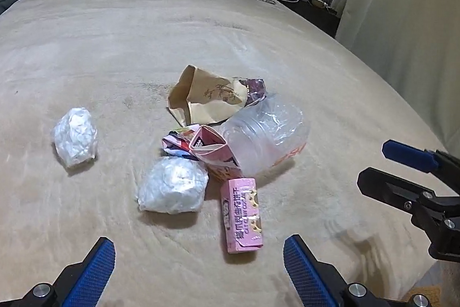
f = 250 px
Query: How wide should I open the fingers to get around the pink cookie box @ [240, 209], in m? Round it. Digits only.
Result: 0.03
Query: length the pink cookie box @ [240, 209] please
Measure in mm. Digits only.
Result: 65
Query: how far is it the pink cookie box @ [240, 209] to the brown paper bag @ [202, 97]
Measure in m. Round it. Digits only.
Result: 0.15
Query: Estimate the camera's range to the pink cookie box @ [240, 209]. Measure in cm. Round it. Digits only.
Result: 21
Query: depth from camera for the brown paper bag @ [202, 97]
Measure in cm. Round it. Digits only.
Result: 29
